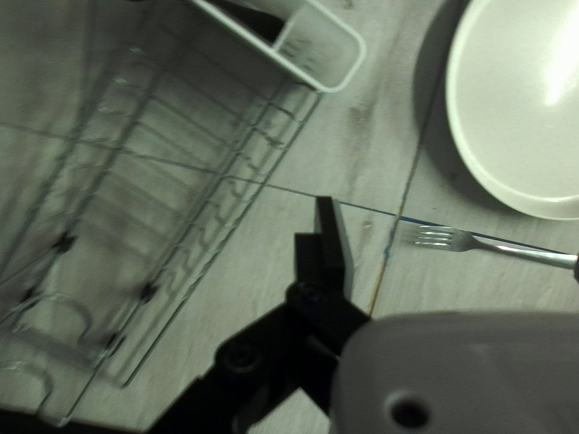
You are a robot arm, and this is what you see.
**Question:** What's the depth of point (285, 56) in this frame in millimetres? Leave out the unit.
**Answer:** 373

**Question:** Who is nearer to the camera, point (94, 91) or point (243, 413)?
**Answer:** point (243, 413)

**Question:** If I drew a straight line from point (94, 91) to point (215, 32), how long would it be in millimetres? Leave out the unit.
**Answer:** 113

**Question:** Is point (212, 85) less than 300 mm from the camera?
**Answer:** No

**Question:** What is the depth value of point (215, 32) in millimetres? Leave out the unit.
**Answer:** 362

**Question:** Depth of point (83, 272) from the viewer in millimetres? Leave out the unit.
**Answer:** 400

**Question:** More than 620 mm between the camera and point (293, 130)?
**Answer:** No

